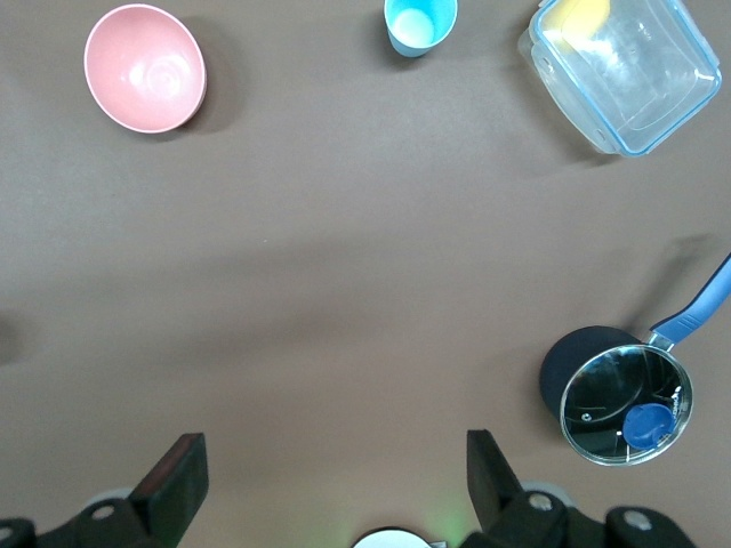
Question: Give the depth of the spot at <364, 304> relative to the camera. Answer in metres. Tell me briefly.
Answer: Looks like 0.613 m.

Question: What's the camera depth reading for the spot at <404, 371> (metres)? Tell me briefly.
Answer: 0.637 m, roughly.

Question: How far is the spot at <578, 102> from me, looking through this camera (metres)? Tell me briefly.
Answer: 0.495 m or so.

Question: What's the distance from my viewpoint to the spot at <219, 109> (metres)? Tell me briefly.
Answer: Somewhere near 0.554 m.

